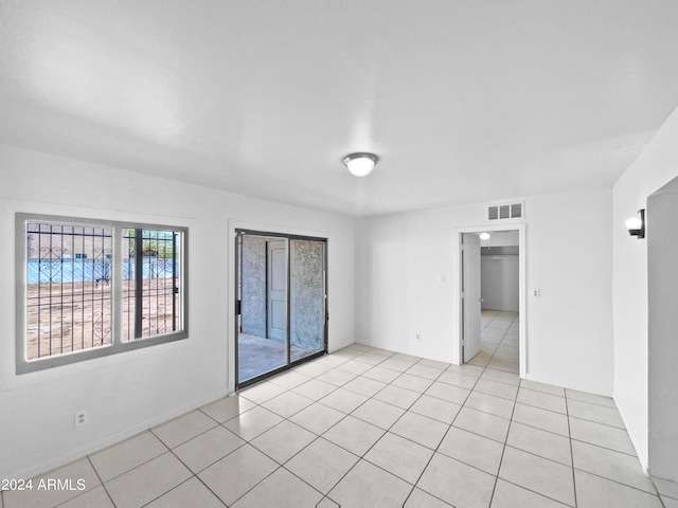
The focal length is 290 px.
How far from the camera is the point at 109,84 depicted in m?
1.43

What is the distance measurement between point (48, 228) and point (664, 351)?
476 centimetres

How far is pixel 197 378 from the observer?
10.6ft

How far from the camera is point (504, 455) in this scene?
242cm

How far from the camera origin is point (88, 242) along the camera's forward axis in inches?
101

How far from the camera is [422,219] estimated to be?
480 cm

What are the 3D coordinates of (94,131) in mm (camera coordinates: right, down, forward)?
(-1618, -811, 1947)

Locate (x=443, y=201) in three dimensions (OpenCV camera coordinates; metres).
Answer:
(1.49, -0.75, 4.18)

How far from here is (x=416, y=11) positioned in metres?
1.02

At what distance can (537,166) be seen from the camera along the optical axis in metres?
2.70

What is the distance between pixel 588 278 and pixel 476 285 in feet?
5.45

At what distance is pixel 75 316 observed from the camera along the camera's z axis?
98.5 inches

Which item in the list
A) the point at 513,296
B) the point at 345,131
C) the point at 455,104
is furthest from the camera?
the point at 513,296

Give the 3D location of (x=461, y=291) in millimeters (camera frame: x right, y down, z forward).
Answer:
(1867, 574, 4484)

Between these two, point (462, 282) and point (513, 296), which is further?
point (513, 296)

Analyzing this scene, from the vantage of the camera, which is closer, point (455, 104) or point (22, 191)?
point (455, 104)

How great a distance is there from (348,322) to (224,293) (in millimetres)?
2643

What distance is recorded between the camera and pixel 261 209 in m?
3.95

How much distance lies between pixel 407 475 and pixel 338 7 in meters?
2.83

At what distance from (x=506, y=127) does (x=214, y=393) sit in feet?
12.5

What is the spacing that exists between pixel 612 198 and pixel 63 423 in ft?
19.0

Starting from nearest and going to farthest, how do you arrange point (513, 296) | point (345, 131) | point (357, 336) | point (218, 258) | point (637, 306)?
point (345, 131), point (637, 306), point (218, 258), point (357, 336), point (513, 296)

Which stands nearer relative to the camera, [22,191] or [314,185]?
[22,191]
